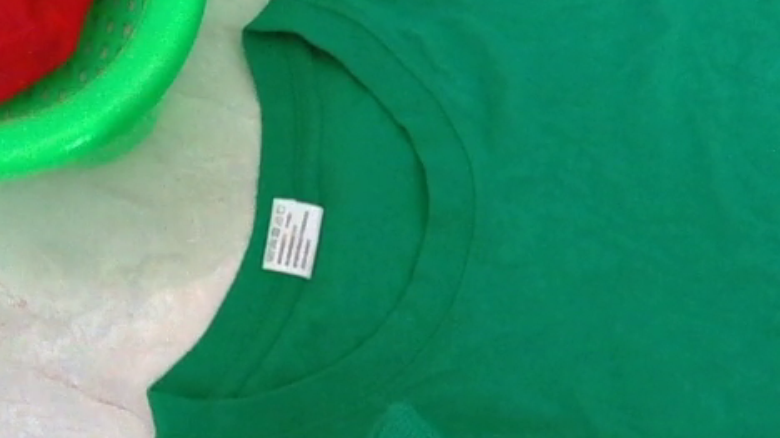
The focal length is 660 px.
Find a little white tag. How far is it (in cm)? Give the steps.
Location: (297, 219)
Edges: (286, 272), (299, 202)
Apparent size = √((299 - 286)² + (272 - 202)²) = 71 px
Real size ≈ 3.0 cm
Depth = focal length · real size / apparent size = 660 · 3.0 / 71 = 27.9 cm
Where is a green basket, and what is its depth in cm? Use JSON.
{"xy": [85, 114], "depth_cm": 17.9}
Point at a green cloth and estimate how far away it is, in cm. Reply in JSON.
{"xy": [615, 134], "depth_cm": 29.7}
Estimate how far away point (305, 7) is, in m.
0.288
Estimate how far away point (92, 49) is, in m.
0.268
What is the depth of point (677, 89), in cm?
30.4
